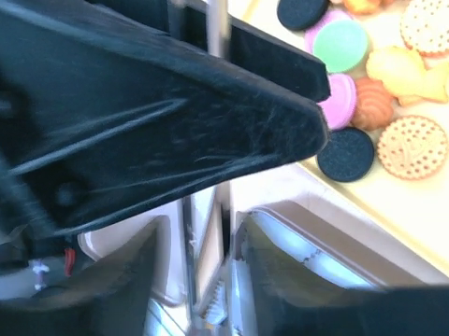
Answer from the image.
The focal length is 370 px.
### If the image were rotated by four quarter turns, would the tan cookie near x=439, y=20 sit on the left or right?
Right.

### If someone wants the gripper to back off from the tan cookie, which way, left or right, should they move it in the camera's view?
Left.

